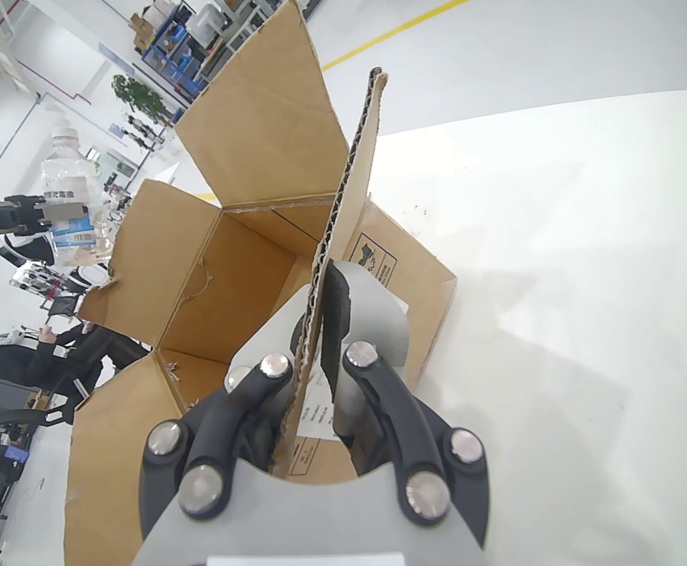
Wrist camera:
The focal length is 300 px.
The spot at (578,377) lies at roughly 0.24 m from the camera.
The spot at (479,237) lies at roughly 0.35 m from the camera.
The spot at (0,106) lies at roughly 4.82 m from the camera.
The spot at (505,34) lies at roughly 1.38 m from the camera.
